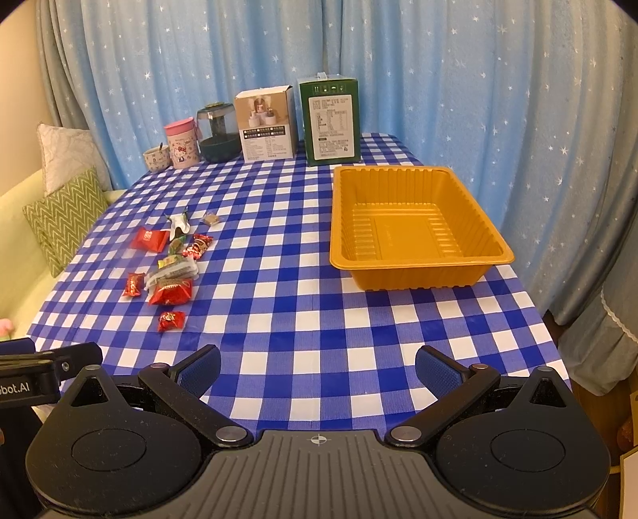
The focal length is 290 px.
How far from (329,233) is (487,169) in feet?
2.58

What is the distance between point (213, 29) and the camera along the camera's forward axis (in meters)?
0.72

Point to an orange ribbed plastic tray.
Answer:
(414, 256)

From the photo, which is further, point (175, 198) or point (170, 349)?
point (175, 198)

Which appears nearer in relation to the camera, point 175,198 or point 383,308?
point 383,308

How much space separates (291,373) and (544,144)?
103.1 centimetres

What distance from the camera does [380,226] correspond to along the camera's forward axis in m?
0.47

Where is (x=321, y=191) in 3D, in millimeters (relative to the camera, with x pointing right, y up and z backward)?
(6, 165, -566)

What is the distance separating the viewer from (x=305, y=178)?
61.4 centimetres

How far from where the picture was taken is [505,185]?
914 millimetres

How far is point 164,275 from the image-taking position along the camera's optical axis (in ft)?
1.26

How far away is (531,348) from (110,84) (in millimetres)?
1673

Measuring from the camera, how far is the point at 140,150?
1.16 m

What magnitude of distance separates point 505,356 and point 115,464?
33.7 centimetres

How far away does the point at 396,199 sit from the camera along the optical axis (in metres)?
0.51

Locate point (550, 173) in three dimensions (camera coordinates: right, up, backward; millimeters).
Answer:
(800, 352, -747)

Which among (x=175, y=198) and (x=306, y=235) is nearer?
(x=306, y=235)

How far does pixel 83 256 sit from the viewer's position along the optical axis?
1.579ft
